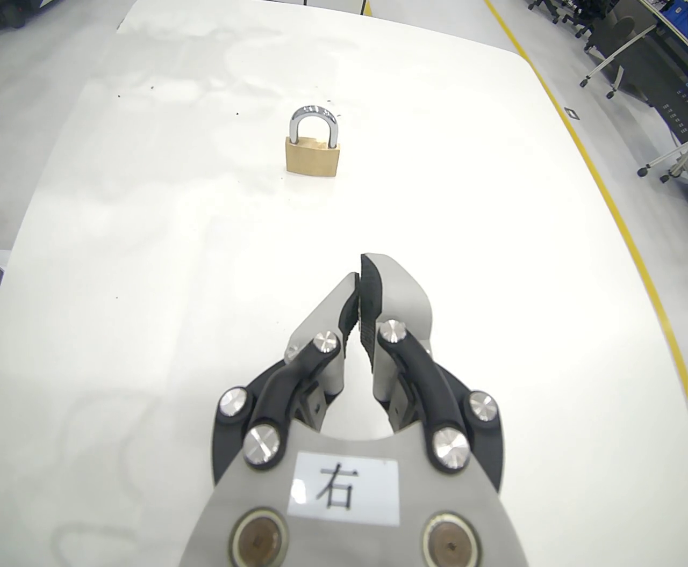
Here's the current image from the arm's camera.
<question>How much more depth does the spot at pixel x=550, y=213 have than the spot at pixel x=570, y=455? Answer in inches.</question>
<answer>3.8 inches.</answer>
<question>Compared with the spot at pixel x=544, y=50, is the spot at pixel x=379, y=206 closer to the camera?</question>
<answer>Yes.</answer>
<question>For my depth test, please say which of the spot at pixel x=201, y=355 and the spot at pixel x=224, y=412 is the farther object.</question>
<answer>The spot at pixel x=201, y=355.</answer>
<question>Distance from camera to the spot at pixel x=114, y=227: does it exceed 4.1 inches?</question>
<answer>Yes.</answer>
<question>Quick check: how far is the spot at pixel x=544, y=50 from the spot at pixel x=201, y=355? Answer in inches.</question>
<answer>145.9 inches.</answer>
